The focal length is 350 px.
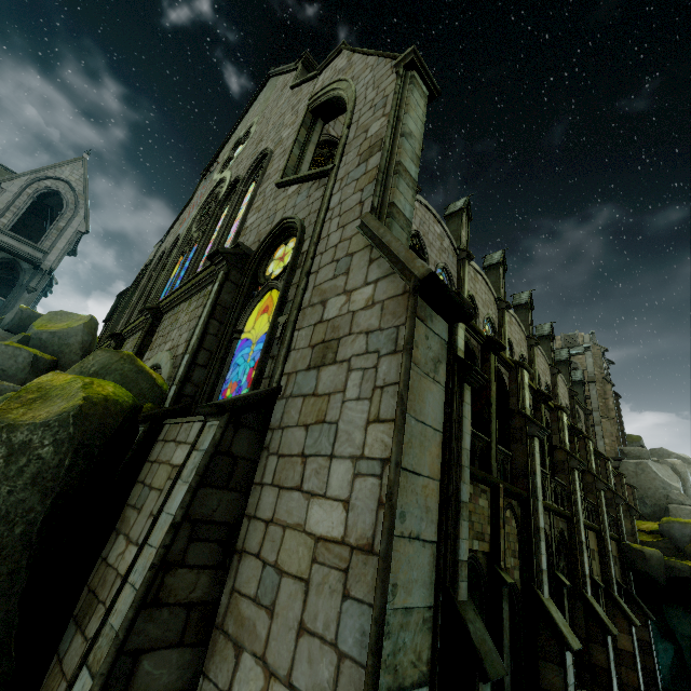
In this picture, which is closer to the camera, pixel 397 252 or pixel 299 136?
pixel 397 252

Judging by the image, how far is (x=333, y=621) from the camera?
322 centimetres

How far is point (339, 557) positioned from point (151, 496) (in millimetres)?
4012

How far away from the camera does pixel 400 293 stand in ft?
15.1

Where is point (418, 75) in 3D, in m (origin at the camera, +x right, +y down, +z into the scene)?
(1.64, -6.07, 7.76)

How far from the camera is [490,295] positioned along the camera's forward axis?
24047 mm

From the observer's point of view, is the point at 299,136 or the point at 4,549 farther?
the point at 299,136

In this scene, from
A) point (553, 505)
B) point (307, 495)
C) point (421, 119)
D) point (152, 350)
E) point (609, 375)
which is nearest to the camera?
point (307, 495)

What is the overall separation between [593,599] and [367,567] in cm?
1856

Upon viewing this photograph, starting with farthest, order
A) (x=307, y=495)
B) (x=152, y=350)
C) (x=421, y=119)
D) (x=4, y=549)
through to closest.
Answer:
(x=152, y=350) > (x=421, y=119) > (x=4, y=549) > (x=307, y=495)

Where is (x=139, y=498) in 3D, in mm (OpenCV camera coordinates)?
(-3628, 2695, 6094)

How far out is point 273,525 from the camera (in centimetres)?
432

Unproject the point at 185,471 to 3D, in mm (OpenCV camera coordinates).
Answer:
(-2204, 1729, 4750)

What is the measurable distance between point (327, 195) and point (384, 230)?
2991 mm

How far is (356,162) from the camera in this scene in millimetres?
7410

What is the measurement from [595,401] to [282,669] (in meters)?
48.7

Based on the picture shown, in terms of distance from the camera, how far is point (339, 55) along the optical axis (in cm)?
1267

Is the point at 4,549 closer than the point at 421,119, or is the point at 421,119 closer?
the point at 4,549

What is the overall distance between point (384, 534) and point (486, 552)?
9531 millimetres

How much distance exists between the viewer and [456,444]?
9539 mm

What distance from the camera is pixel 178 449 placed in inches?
240

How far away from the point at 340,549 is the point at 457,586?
638 cm

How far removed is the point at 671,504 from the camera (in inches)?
1278
